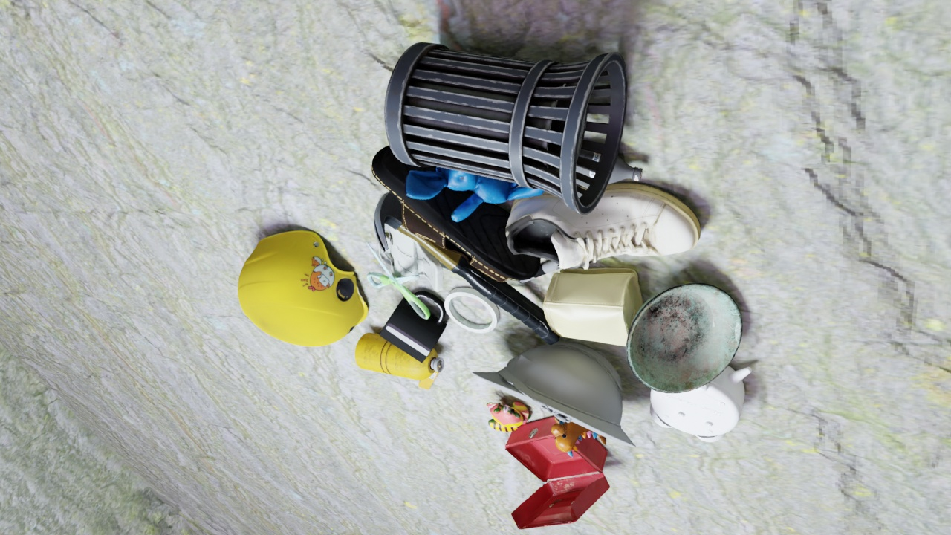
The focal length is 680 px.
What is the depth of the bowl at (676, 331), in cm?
88.9
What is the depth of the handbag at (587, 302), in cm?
94.5
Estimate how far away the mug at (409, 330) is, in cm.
114.7
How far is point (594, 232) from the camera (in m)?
0.79
